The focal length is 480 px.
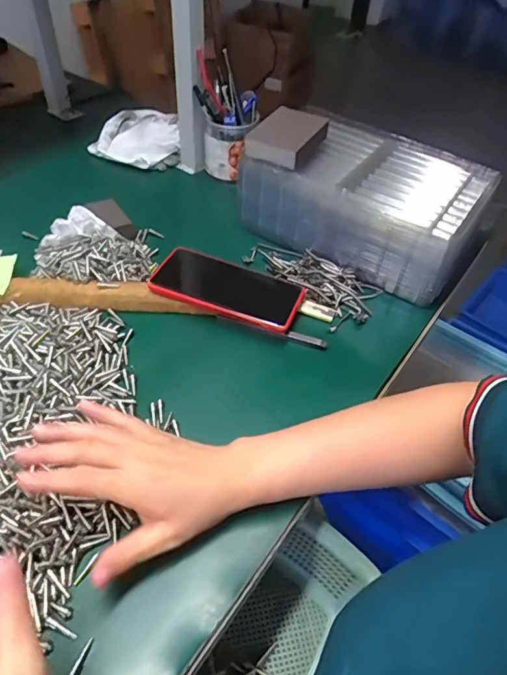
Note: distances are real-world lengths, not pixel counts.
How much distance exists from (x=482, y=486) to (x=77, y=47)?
6.259ft

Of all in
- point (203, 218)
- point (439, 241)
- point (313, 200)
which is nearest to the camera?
point (439, 241)

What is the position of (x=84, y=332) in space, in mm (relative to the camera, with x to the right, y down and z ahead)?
(-174, -5, 491)

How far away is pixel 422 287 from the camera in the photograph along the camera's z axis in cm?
54.1

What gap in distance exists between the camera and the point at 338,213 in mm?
543

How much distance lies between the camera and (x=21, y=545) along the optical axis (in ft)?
1.14

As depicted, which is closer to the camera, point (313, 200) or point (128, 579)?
point (128, 579)

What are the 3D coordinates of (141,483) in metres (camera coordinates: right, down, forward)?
(-0.079, 0.103, 0.336)

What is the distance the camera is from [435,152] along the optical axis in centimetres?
58.6

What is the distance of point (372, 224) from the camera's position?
1.723ft

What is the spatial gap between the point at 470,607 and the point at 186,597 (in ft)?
0.65

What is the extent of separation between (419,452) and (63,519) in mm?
279

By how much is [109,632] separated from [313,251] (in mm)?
446

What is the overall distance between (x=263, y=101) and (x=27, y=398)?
2.04 meters

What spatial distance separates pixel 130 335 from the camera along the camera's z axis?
50.1cm

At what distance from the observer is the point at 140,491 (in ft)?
1.09

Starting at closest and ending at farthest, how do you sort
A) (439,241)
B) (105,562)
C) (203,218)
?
(105,562), (439,241), (203,218)

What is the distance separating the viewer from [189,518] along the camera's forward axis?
34.5 centimetres

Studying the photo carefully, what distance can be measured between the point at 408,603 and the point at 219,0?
85.25 inches

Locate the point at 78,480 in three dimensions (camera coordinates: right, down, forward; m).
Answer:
(-0.120, 0.099, 0.329)

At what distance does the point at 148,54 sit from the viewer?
1518mm

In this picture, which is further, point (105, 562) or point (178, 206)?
point (178, 206)

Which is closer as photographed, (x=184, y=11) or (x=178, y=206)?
(x=184, y=11)
